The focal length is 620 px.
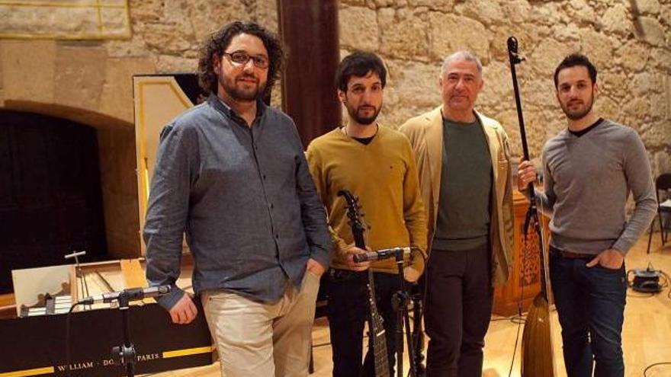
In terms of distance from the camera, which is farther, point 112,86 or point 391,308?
point 112,86

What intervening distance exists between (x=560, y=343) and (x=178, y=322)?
2459 mm

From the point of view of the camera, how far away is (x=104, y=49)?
3.24 metres

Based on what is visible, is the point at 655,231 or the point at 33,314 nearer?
the point at 33,314

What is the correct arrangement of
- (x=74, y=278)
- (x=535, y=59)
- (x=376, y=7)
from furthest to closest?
(x=535, y=59) > (x=376, y=7) > (x=74, y=278)

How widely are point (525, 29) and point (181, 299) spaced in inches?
165

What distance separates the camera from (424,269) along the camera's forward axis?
90.5 inches

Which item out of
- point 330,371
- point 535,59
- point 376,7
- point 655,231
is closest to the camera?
point 330,371

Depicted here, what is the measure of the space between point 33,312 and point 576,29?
194 inches

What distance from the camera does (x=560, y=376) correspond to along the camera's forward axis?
298 centimetres

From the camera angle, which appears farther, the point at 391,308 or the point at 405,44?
the point at 405,44

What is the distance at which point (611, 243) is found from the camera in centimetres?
234

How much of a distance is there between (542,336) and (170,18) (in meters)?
2.52

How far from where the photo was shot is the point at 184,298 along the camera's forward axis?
1734 mm

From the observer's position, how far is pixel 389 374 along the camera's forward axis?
202 cm

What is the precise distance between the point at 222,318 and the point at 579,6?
4.88 meters

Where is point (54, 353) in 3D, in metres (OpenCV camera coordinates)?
(-0.96, 0.57, 2.12)

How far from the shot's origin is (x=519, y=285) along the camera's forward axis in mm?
4031

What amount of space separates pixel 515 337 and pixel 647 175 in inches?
63.0

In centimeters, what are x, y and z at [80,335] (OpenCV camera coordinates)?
(-89, 51, 215)

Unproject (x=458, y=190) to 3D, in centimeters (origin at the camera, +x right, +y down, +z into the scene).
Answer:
(47, 1, 238)

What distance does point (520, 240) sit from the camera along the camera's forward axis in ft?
13.3

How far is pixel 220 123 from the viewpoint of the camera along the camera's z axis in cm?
178
